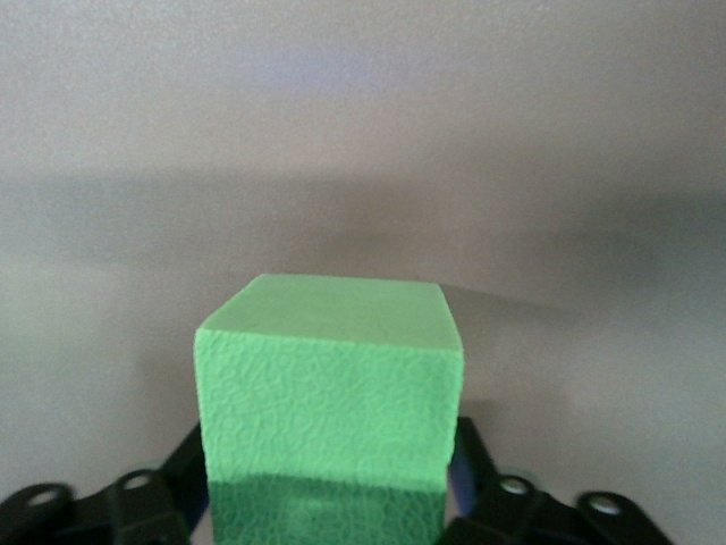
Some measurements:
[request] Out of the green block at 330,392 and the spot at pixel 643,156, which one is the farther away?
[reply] spot at pixel 643,156
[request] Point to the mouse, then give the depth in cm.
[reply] Not in view
